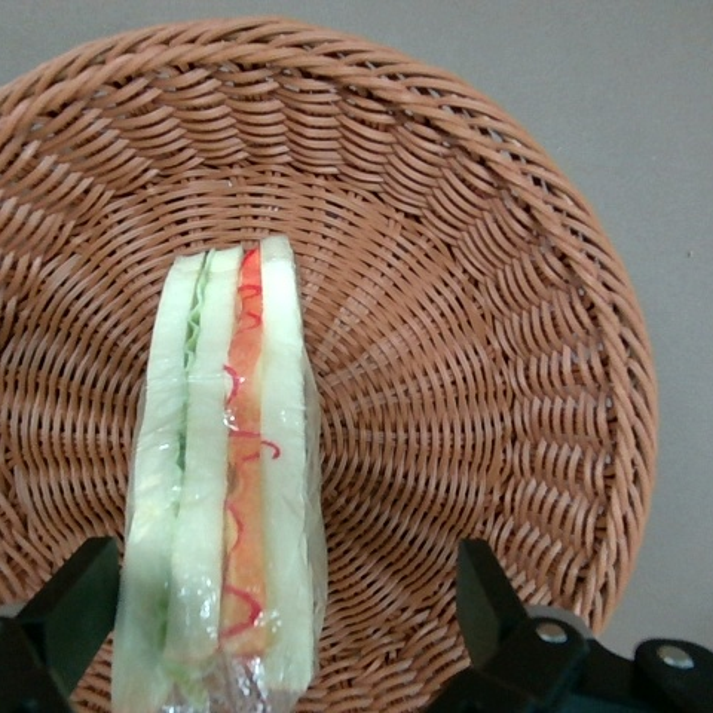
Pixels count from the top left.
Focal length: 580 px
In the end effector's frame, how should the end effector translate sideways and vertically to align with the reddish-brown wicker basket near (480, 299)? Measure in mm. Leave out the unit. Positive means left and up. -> (-73, 66)
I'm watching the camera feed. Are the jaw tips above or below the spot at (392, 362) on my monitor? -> below
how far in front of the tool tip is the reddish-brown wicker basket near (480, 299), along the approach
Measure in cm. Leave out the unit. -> 8.8
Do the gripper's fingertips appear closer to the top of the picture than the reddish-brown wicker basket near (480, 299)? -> no
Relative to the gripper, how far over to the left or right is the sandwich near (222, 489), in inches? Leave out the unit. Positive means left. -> 0.7
